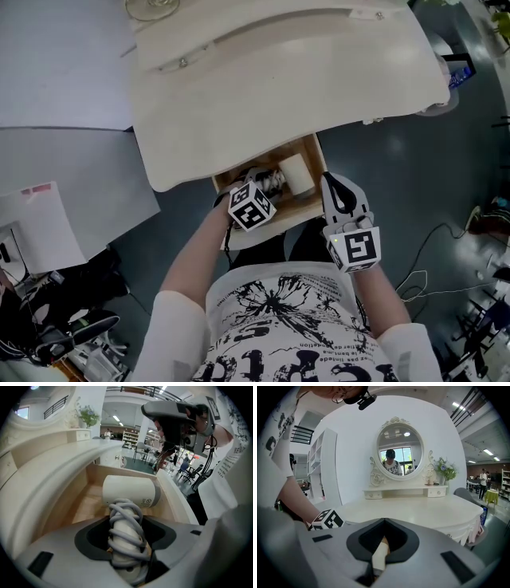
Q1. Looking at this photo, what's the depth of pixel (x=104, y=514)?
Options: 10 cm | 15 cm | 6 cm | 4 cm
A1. 15 cm

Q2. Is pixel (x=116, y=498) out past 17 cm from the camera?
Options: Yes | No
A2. No

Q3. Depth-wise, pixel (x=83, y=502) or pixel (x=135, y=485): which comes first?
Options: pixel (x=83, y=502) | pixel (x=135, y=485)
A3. pixel (x=135, y=485)

